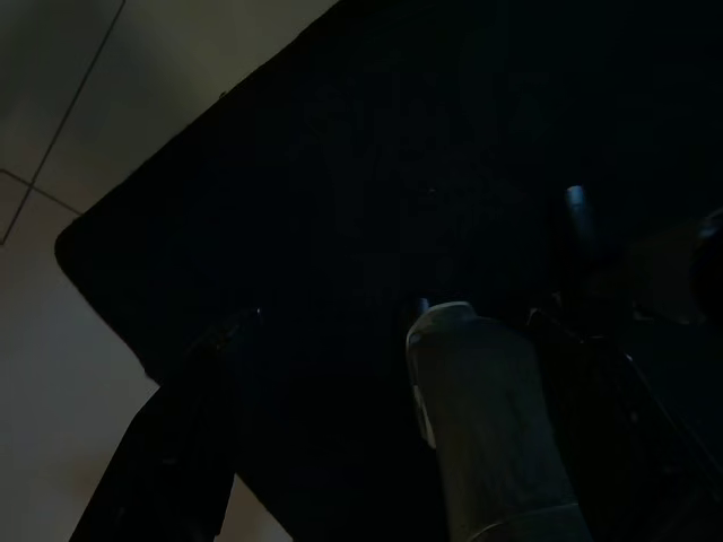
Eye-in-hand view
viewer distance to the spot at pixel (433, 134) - 652 millimetres.
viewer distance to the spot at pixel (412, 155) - 657 millimetres.
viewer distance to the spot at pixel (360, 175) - 665 millimetres.
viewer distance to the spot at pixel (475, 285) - 685 millimetres.
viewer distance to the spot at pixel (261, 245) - 691 millimetres.
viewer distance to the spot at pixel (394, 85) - 642 millimetres.
